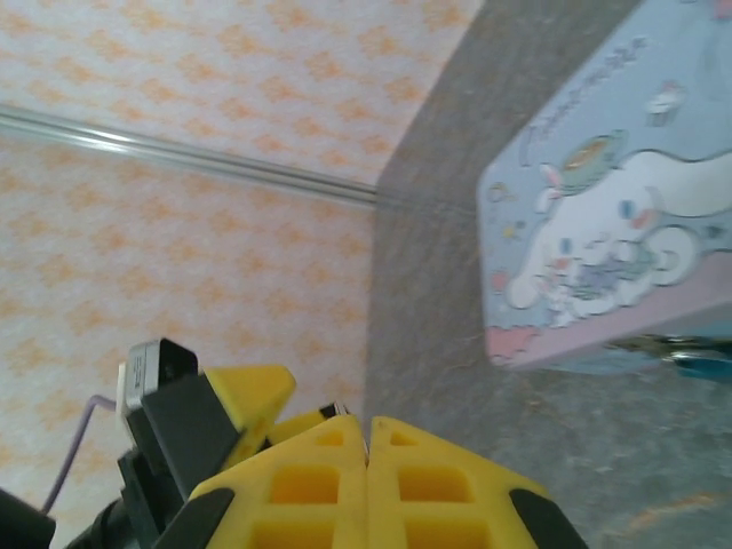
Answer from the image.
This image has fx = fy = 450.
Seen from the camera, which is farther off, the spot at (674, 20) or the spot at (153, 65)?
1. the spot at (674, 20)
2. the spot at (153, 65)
2. the spot at (153, 65)
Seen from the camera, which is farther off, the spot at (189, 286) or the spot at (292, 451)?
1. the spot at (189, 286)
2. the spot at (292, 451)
1. the spot at (189, 286)
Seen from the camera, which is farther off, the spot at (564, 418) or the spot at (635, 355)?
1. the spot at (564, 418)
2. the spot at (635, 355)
1. the spot at (564, 418)
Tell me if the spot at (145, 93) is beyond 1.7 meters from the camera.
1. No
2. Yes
1. No
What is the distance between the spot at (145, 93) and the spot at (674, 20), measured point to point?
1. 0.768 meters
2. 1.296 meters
1. 0.768 meters
